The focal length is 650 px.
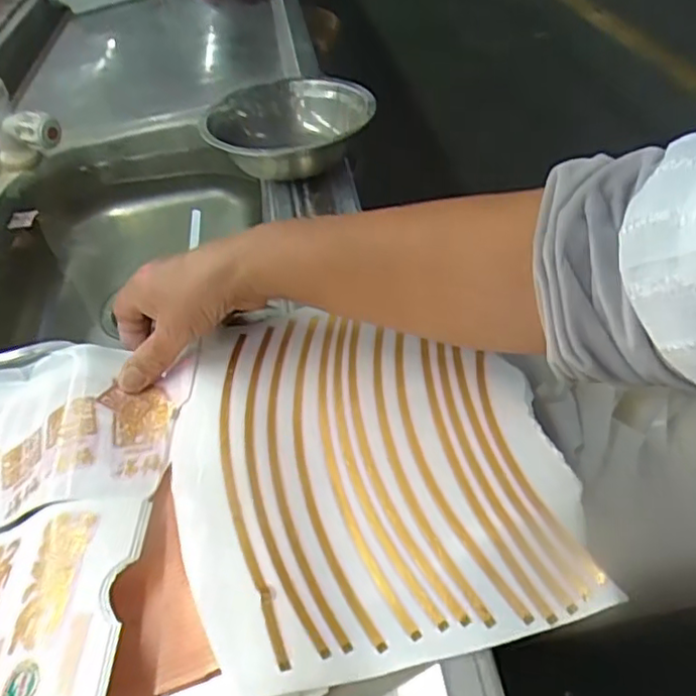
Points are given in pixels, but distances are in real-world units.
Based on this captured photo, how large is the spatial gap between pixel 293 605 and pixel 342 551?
40mm

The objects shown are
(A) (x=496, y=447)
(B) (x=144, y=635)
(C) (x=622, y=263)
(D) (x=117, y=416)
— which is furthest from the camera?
(D) (x=117, y=416)

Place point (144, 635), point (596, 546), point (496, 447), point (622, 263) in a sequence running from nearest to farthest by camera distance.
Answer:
point (622, 263) → point (144, 635) → point (496, 447) → point (596, 546)

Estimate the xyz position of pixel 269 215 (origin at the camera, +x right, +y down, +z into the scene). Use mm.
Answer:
(-74, -125, 616)

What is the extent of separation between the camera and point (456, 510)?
336mm

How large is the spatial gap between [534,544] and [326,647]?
0.361 feet

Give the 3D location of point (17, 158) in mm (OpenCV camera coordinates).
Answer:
(-389, -223, 771)

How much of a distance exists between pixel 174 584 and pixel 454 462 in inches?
6.34

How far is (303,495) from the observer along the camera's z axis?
0.358 metres

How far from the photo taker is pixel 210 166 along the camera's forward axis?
76.8 cm

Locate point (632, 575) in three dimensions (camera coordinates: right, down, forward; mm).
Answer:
(380, 303, 872)

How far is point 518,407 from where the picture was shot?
0.379m

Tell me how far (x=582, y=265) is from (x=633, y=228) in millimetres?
37

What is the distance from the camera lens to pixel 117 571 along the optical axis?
322mm

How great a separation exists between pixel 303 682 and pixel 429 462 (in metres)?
0.134

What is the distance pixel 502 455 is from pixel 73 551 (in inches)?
9.03

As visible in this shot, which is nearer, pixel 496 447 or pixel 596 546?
pixel 496 447

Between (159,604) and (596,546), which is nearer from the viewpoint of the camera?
(159,604)

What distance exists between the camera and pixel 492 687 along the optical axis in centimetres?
28.0

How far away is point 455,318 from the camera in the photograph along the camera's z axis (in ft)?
1.204

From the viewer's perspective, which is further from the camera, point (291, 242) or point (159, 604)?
point (291, 242)

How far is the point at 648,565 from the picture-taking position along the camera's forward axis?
86.0 centimetres

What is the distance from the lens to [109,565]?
0.323m
